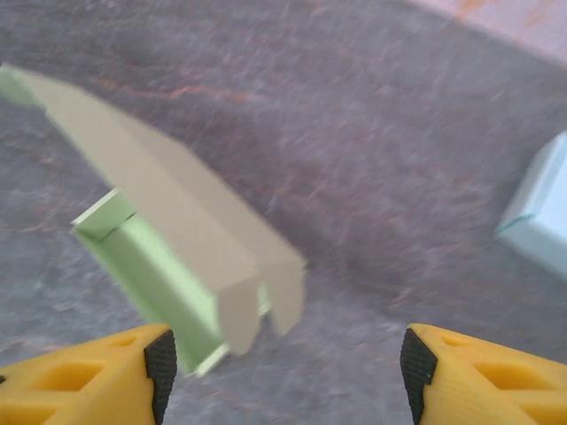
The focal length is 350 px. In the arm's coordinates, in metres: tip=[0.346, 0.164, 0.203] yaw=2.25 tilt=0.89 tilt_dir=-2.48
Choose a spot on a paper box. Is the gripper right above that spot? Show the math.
Paper box: at (532, 226)
Spot straight below the gripper: (283, 359)
Offset right in the picture ≈ 0.200 m
Offset up in the picture ≈ 0.096 m
Picture right, in the arm's axes = (cos(yaw), sin(yaw)) = (cos(2.25), sin(2.25)) = (-0.628, 0.778)
Picture up, in the arm's axes = (-sin(yaw), cos(yaw)) = (-0.778, -0.628)
Move = offset right * picture right + offset up * picture up = 0.200 * (-0.628, 0.778) + 0.096 * (-0.778, -0.628) = (-0.200, 0.095) m
New position = tip + move = (0.346, 0.164) + (-0.200, 0.095) = (0.146, 0.259) m
Distance to move = sqrt((-0.200)^2 + 0.095^2) = 0.221 m
Lined up (within 0.02 m)? 0.221 >= 0.02, so no
